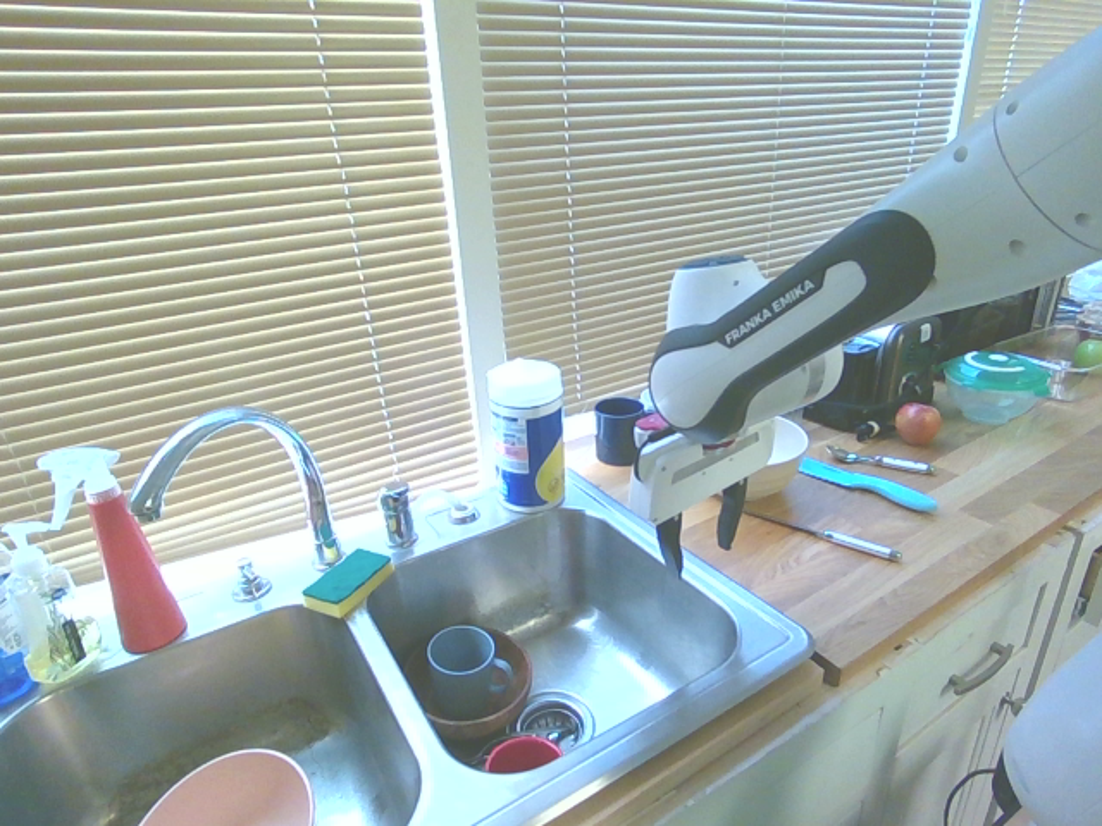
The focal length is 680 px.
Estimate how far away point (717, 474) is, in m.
0.734
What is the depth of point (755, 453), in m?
0.764
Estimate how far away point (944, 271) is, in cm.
40.4
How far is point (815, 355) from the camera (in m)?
0.467
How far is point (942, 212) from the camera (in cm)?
40.0
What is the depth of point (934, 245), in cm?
40.2
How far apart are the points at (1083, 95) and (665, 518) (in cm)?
48.7
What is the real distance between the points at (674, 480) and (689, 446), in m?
0.038
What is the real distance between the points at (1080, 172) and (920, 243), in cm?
7.9
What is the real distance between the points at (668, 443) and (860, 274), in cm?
30.1
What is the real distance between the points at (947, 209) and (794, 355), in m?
0.125
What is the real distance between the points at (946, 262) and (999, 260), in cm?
2.7
